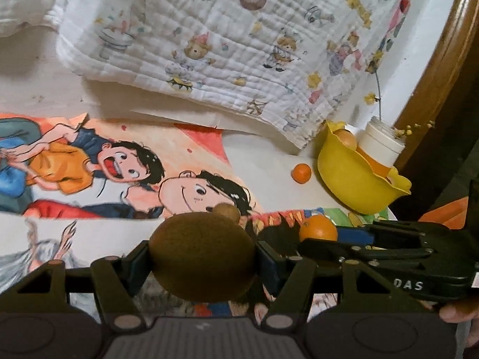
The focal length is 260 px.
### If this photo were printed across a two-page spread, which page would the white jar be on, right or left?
right

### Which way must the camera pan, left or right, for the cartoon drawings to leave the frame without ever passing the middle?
right

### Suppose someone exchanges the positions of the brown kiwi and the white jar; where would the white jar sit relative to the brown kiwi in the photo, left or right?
left

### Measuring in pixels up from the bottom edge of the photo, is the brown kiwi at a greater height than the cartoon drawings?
no

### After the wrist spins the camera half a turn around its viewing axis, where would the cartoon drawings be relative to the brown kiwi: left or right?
right

